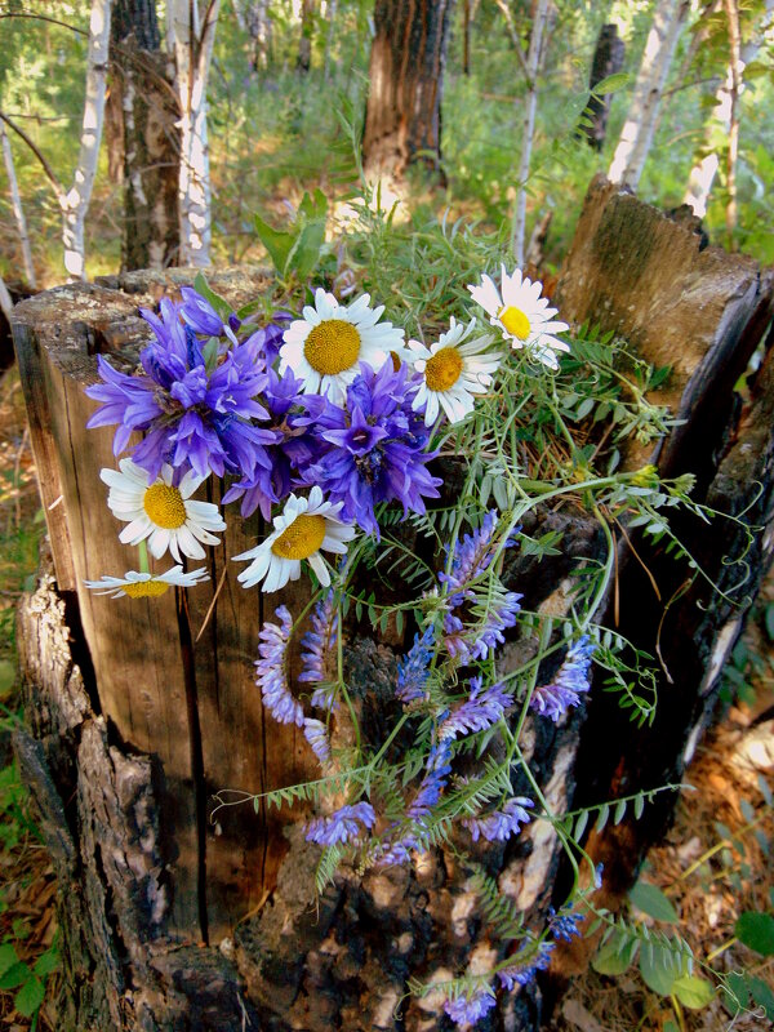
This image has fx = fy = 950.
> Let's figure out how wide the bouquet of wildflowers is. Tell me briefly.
About 8.8 in, judging by the image.
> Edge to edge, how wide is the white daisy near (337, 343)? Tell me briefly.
Best guess: 1.7 in.
